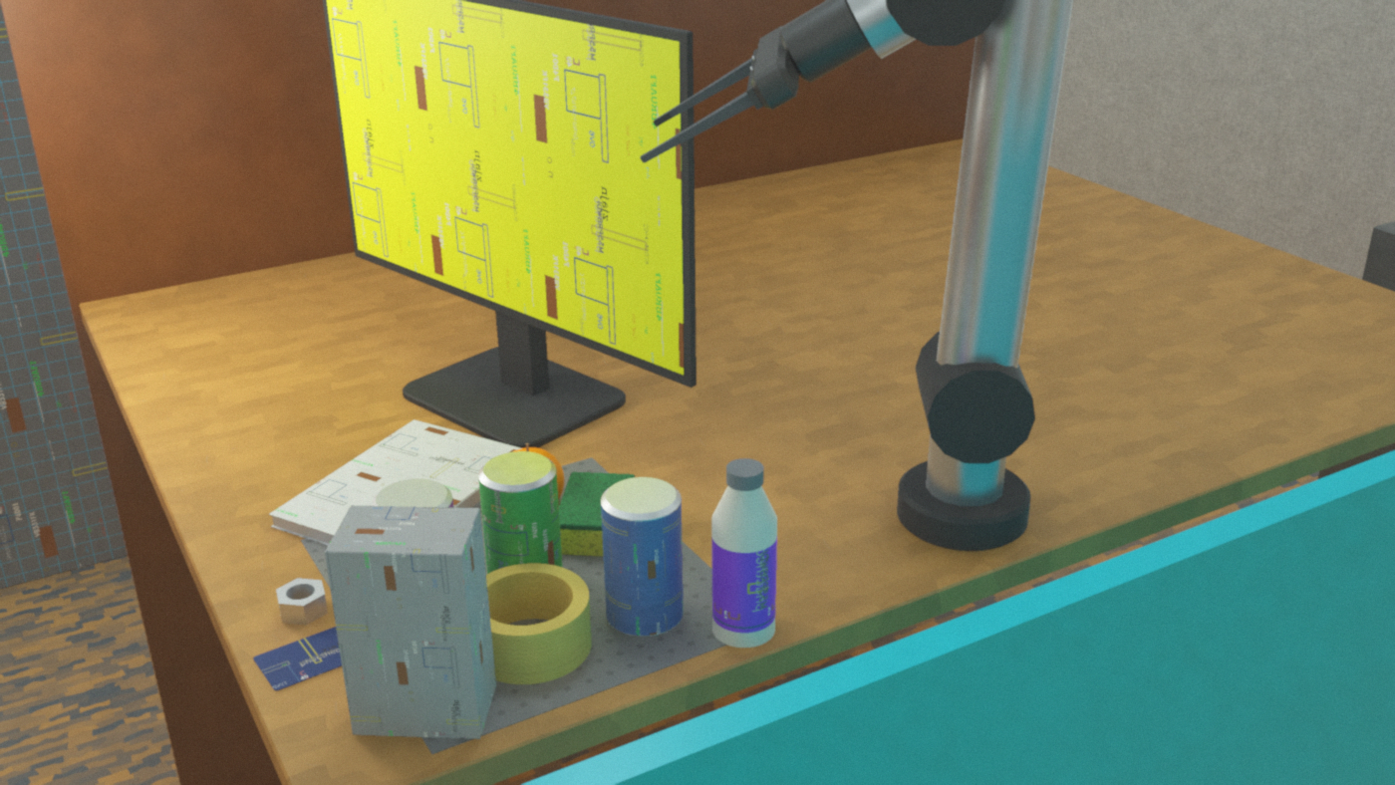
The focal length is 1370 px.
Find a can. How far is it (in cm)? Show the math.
Pixel: (643, 556)
Endpoints: (640, 477), (644, 636)
Span in the image = sqrt((644 - 640)^2 + (636 - 477)^2) = 159 px
Actual span ≈ 13.4 cm
Distance = focal length * actual span / span in the image = 1370 * 13.4 / 159 = 115.5 cm
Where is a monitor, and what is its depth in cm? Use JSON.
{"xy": [524, 192], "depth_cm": 141.3}
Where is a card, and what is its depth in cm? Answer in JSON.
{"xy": [300, 659], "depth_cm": 112.9}
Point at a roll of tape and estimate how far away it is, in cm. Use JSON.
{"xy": [542, 642], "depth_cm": 108.4}
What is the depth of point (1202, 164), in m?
4.250
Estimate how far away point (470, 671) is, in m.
1.012
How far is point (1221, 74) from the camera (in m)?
4.114
